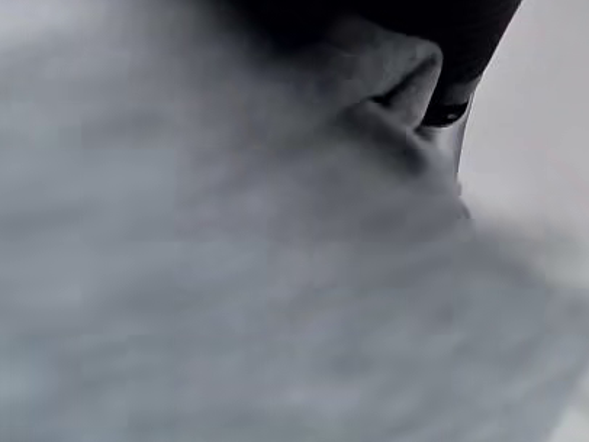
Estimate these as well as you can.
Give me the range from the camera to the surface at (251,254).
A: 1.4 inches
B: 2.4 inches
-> B
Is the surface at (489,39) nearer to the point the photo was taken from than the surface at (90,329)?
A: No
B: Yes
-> A
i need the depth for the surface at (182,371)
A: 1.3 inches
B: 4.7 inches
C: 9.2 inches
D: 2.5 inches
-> D
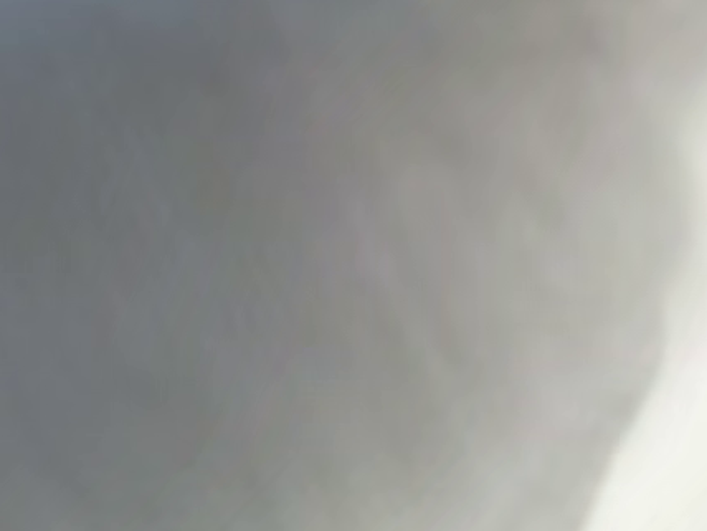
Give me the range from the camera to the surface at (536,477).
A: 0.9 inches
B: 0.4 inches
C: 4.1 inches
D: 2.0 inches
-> C
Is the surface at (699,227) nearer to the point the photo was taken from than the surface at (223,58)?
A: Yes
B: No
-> B
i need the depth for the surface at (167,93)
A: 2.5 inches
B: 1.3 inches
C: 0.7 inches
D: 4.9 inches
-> A
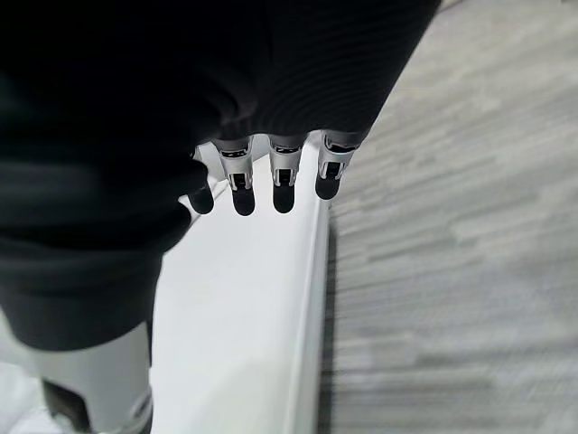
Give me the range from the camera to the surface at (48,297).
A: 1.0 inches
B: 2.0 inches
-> B
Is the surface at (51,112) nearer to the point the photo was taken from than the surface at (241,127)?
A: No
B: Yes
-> B
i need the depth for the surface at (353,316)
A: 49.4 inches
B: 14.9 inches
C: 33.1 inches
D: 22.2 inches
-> C
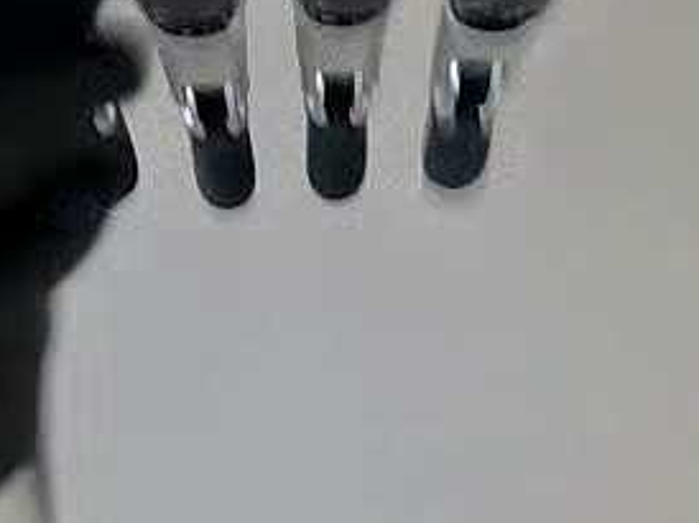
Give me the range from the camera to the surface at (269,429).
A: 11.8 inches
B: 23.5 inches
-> B
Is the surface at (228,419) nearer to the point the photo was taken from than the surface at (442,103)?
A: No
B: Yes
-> A
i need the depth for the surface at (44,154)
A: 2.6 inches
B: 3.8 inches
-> A
